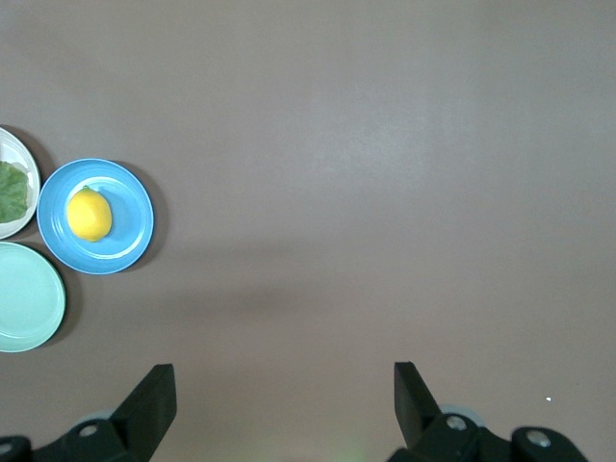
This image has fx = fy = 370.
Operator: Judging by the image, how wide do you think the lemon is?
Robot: 7.8 centimeters
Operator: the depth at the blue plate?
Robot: 65.4 centimeters
